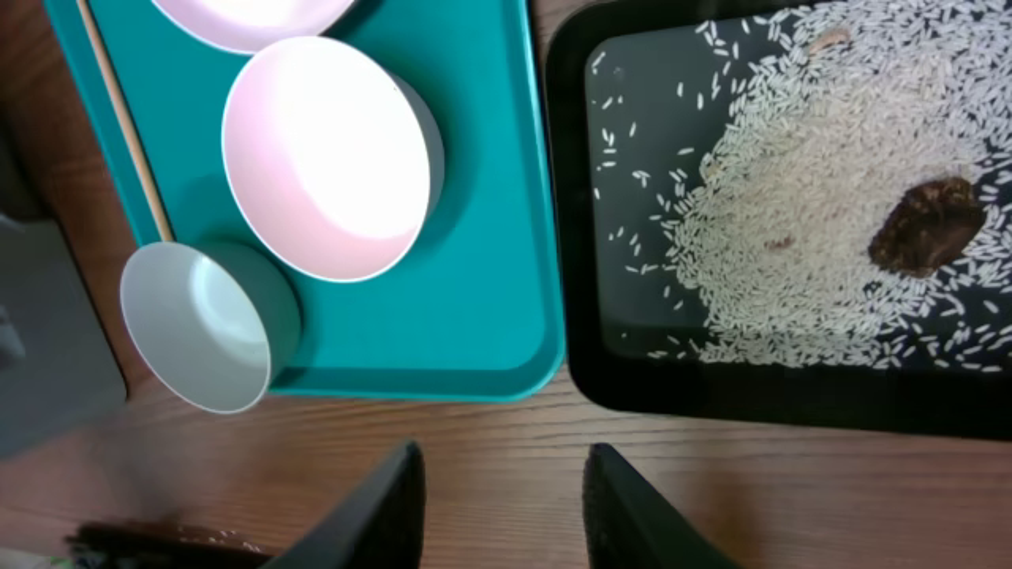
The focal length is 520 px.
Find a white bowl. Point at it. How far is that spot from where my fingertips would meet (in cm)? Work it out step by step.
Where the fingertips would meet: at (500, 470), depth: about 9.5 cm
White bowl: at (332, 143), depth: about 29.1 cm
Forward = object depth - fingertip depth = 29.1 - 9.5 = 19.6 cm
Right of the fingertips: about -9.6 cm
Down from the fingertips: about -11.4 cm
Straight-line distance = sqrt(forward^2 + right^2 + down^2) = sqrt(19.6^2 + (-9.6)^2 + (-11.4)^2) = 24.6 cm
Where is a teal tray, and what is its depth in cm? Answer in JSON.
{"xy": [440, 331], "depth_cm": 32.4}
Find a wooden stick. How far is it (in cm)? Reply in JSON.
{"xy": [114, 89], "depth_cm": 33.7}
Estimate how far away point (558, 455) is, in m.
0.333
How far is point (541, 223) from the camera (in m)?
0.279
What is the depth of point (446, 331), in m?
0.323
